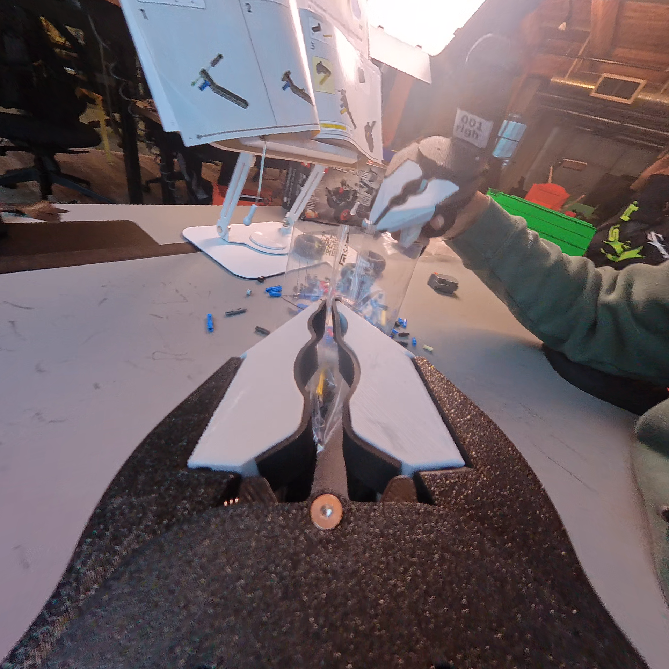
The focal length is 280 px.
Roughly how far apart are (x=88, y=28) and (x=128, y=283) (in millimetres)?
1548

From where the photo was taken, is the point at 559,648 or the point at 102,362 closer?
the point at 559,648

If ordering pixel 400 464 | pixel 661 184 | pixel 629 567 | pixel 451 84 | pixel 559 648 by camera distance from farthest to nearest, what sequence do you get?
pixel 661 184 → pixel 451 84 → pixel 629 567 → pixel 400 464 → pixel 559 648

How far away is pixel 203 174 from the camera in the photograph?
2.65 m

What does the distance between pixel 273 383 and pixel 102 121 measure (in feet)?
7.69

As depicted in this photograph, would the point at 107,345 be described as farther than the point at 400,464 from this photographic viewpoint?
Yes

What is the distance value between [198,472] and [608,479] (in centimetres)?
37.6

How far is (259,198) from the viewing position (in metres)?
2.03

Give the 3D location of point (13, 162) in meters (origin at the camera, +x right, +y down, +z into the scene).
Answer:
(-2.323, -1.250, 2.042)

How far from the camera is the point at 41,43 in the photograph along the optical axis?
141.4 cm

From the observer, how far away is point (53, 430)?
0.576 feet

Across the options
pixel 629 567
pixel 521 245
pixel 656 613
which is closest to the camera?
pixel 656 613

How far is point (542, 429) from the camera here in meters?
0.30

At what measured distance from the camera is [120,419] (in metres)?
0.19

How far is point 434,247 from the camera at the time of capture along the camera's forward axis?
0.72 m

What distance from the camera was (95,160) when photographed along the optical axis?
253.4 centimetres

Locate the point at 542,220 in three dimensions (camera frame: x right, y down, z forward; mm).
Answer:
(553, -303, 747)

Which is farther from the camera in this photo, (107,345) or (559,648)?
(107,345)

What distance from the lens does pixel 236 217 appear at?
543 mm

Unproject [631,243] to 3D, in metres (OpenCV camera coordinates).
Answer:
(0.840, -0.257, 0.793)

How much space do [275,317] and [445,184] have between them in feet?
0.74

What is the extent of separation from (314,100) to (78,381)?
36.1cm

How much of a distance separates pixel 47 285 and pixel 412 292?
1.555 feet
